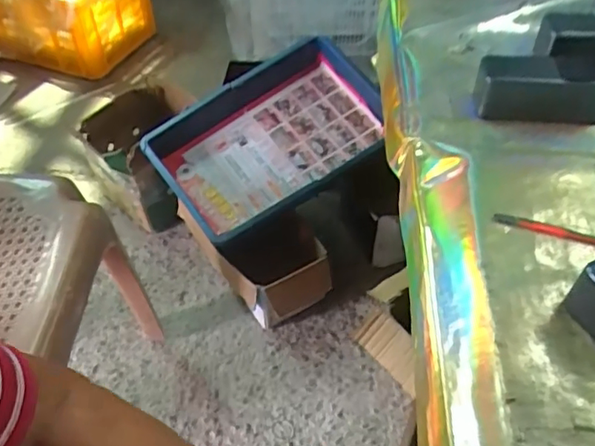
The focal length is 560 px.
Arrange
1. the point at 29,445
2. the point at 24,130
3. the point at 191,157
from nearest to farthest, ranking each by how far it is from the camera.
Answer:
the point at 29,445 < the point at 191,157 < the point at 24,130

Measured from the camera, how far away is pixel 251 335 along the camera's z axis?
3.371 feet

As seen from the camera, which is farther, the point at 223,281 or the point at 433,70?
the point at 223,281

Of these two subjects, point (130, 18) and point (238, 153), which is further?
point (130, 18)

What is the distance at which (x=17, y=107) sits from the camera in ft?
4.912

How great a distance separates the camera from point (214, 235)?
0.956m

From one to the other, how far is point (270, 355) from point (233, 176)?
13.16 inches

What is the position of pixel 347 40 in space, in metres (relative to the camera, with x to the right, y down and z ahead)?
(0.128, -0.476, 1.475)

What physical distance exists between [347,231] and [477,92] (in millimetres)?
489

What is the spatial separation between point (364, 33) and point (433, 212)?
1.067 meters

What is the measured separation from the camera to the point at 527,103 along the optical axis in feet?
1.923

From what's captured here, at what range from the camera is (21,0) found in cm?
137.3

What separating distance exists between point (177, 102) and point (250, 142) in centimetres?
20.7

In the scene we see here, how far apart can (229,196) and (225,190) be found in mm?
32

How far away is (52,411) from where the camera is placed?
0.251 m

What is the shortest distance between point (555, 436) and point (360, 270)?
0.693m

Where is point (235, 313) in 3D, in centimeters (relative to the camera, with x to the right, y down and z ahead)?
(-11.6, 17.1, 105.5)

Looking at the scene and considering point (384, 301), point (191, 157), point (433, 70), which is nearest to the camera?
point (433, 70)

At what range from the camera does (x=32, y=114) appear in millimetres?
1483

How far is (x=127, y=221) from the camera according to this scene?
1.207 metres

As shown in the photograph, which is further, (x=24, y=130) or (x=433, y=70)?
(x=24, y=130)

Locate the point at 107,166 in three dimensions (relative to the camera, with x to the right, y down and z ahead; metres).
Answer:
(-0.375, -0.112, 1.085)

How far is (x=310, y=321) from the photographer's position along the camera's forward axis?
3.466 ft
